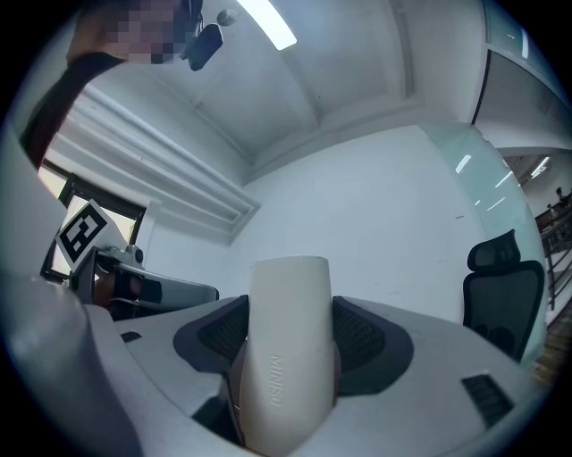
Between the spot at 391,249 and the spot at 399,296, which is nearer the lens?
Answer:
spot at 399,296
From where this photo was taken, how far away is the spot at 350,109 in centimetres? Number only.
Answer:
177
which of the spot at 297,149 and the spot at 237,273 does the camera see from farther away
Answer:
spot at 297,149
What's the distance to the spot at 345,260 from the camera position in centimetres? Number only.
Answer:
105
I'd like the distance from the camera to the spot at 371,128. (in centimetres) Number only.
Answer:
154
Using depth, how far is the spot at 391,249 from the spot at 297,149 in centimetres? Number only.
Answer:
205
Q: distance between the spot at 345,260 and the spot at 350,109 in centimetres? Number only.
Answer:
253
